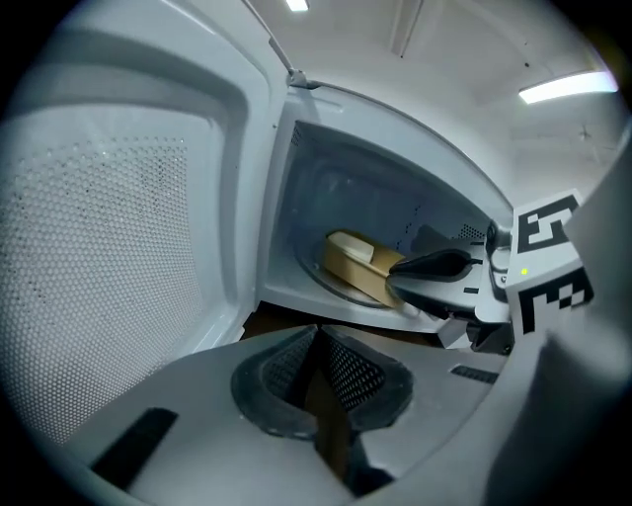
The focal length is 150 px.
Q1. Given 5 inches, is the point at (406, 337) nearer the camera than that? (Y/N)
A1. N

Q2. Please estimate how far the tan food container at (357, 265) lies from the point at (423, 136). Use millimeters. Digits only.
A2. 157

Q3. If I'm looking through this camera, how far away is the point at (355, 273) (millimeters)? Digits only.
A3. 201

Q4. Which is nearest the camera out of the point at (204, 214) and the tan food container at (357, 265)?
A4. point at (204, 214)

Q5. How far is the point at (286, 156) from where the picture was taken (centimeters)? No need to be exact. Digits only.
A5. 11

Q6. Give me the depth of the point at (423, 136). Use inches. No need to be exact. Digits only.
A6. 3

